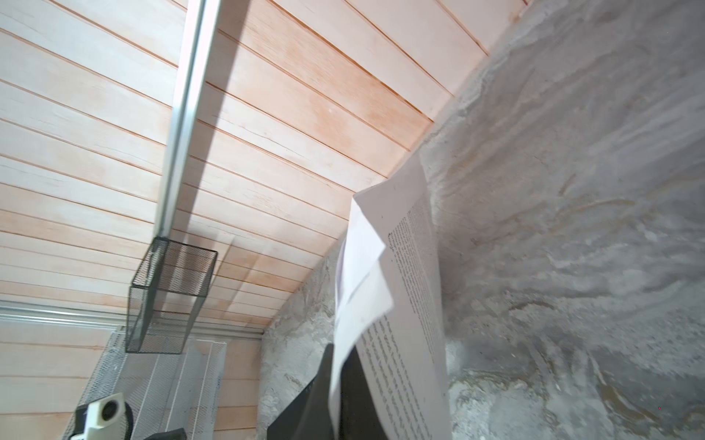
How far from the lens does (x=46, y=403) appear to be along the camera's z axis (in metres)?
0.62

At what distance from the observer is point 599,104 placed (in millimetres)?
242

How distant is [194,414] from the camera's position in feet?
2.11

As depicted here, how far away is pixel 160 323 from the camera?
722 millimetres

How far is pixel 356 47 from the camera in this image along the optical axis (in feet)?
1.24

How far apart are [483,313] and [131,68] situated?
1.890ft

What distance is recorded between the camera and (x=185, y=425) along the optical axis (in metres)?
0.62

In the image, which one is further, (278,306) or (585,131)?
(278,306)

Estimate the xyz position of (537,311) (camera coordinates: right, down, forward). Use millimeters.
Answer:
(196, 88, 240)

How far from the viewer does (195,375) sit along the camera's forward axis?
0.69 meters

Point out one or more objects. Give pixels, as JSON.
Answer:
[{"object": "files", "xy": [404, 304]}]

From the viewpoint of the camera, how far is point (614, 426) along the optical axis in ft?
0.60

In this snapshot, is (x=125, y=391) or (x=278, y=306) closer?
(x=125, y=391)

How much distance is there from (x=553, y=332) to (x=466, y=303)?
0.282 ft

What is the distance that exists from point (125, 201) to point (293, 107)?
408 millimetres

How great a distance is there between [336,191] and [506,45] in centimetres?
36.3

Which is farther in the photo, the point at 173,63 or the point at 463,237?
the point at 173,63

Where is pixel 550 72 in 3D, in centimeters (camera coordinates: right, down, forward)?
(25.2, -15.8, 29.0)
